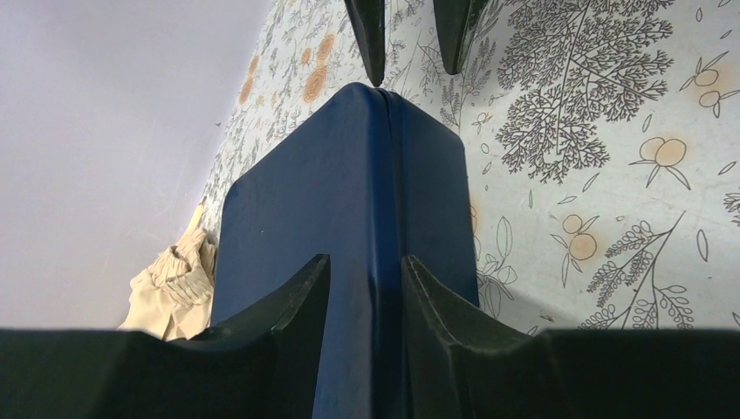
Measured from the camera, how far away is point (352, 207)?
0.522 ft

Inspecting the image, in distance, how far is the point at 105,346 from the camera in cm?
3.3

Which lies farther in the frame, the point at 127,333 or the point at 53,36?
the point at 53,36

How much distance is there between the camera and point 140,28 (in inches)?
19.09

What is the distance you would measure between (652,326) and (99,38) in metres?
0.609

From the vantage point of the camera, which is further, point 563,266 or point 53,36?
point 53,36

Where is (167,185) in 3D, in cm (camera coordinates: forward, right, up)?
(55.3, -30.4, 4.2)

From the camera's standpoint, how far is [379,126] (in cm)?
16.8

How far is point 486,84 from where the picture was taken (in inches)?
8.49

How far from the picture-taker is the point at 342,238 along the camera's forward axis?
0.525 ft

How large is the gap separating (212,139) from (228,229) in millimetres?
349

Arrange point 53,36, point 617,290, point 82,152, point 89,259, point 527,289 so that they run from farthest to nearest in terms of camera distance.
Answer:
point 89,259
point 82,152
point 53,36
point 527,289
point 617,290

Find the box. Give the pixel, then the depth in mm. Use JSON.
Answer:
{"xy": [298, 201], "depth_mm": 200}

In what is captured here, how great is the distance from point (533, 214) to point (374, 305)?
9.0 cm

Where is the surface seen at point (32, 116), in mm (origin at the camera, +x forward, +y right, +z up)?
(447, -409, 117)

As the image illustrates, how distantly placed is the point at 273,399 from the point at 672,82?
0.179 m

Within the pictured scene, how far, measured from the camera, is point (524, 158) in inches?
7.31

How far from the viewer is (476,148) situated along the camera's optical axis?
20.9 cm
